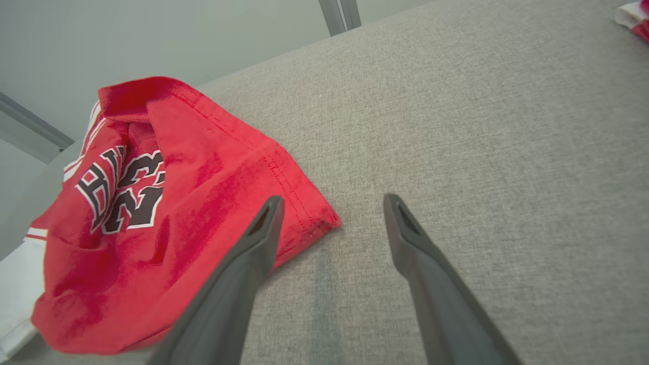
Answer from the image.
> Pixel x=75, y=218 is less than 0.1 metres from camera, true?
No.
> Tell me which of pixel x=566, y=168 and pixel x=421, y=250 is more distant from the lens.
pixel x=566, y=168
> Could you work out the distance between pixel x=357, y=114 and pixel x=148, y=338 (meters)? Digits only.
0.188
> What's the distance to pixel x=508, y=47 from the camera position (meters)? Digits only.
0.180
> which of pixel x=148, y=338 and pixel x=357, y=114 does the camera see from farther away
pixel x=357, y=114
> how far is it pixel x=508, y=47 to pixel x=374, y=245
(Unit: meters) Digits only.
0.179
